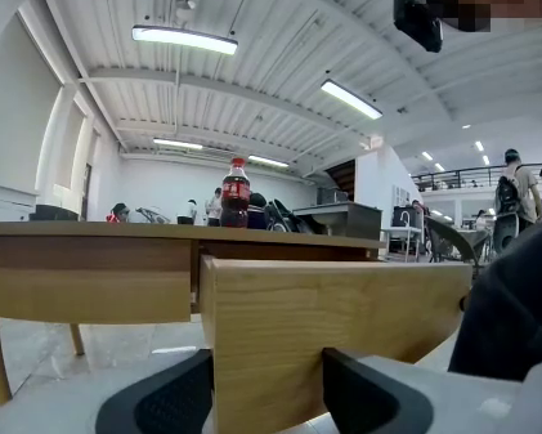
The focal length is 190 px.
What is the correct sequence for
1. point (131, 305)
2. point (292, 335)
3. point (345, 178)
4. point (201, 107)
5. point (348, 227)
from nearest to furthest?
point (292, 335) < point (131, 305) < point (348, 227) < point (201, 107) < point (345, 178)

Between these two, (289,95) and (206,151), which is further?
(206,151)

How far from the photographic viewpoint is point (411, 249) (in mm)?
3334

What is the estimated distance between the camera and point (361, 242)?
13.08 inches

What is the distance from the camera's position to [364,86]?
279.9 cm

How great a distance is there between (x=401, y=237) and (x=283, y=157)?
144.58 inches

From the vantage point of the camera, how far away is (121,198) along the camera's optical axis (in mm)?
4635

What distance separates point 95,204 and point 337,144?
5903mm

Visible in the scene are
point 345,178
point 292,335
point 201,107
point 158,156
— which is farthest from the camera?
point 345,178

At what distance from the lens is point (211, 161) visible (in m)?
5.649

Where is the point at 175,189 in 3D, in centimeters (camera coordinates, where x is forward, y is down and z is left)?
(530.9, -83.7, 269.2)

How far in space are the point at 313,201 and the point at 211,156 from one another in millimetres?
3626

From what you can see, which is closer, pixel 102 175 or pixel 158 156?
pixel 102 175

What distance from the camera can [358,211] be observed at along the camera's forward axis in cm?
148.1

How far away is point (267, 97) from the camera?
128.82 inches

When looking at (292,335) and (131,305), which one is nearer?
(292,335)

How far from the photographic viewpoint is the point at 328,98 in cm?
326.9

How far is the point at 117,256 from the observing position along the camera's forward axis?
0.203m

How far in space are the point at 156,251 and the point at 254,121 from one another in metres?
4.566

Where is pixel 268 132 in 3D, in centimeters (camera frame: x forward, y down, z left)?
(466.2, -205.9, 6.1)

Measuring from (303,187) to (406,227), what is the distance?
159.15 inches

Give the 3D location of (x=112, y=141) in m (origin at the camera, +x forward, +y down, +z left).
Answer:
(4.048, -2.060, 3.865)

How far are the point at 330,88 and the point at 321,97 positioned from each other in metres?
0.791
